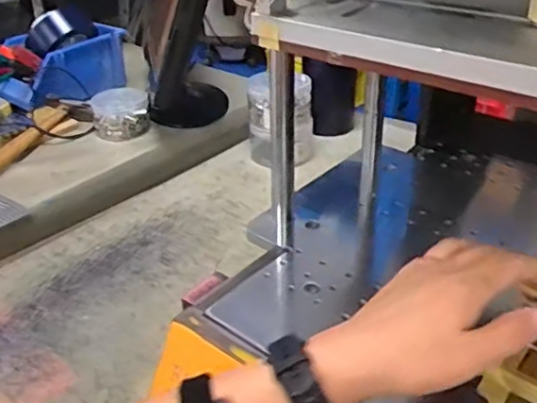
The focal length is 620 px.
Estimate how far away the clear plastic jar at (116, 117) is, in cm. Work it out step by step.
Endpoints: (89, 104), (148, 104)
Physical size ~ 10.7 cm
Size in the image = 148 - 89 = 59 px
Distance = focal length * physical size / size in the image = 620 * 10.7 / 59 = 112.4 cm
